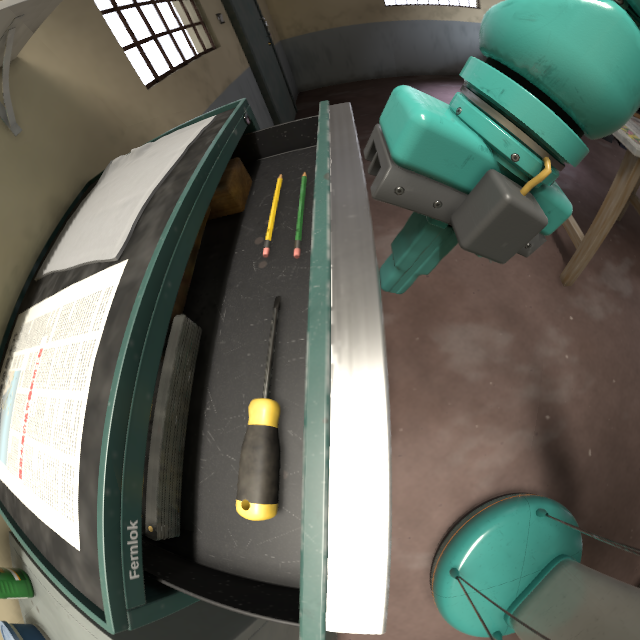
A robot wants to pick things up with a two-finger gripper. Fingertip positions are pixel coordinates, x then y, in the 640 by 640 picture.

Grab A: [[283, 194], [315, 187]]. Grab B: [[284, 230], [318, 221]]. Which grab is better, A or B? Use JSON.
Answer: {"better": "B", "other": "slips"}

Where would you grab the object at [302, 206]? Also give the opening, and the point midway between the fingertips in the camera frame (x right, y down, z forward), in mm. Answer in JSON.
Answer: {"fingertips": [[288, 218], [315, 213]], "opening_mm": 36, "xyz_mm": [-23, -134, 352]}

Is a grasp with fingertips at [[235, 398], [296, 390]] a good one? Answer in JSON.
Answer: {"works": false, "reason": "slips"}

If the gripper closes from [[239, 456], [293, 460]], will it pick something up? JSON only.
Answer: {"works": true}

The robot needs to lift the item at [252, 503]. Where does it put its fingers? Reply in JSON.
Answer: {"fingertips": [[232, 491], [296, 428]]}

